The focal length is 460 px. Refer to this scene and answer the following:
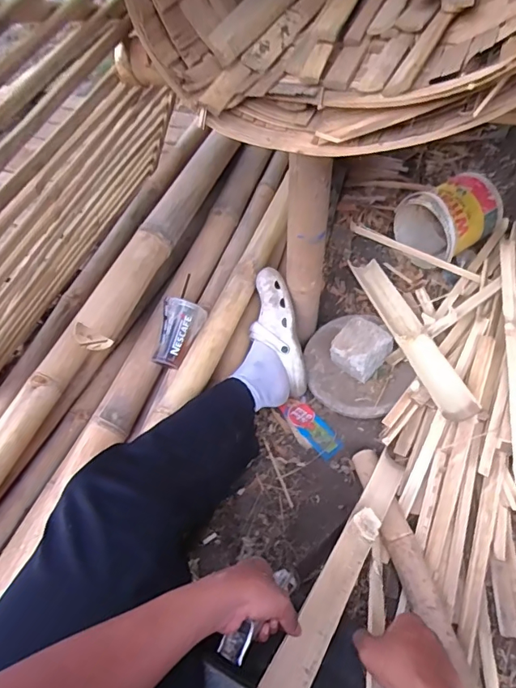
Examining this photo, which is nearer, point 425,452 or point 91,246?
point 425,452

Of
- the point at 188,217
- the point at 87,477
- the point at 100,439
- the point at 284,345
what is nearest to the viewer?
the point at 87,477

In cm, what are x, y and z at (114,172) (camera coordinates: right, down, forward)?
(-30.4, -36.4, 98.8)

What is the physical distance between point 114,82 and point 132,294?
0.351 meters

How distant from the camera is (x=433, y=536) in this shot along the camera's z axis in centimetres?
80.6

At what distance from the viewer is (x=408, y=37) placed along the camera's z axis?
19.13 inches

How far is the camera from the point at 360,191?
133.0cm

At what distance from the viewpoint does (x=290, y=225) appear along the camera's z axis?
2.689 ft

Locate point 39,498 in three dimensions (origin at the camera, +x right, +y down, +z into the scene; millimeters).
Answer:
(-379, 268, 807)

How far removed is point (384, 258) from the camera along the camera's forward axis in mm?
1213

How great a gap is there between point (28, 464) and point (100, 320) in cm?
28.5

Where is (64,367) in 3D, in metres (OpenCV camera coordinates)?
(-0.349, 0.043, 0.840)

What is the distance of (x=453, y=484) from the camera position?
829 millimetres

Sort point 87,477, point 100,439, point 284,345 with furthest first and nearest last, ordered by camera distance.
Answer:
point 284,345 > point 100,439 > point 87,477

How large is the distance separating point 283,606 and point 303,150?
0.477 meters

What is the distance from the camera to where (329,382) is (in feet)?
3.195

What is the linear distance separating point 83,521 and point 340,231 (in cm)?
101.7

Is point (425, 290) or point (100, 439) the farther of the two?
point (425, 290)

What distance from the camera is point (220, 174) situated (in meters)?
1.130

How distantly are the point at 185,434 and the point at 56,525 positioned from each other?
22.0cm

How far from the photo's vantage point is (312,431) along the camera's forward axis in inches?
37.97

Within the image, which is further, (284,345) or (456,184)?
(456,184)

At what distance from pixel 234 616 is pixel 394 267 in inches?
36.73
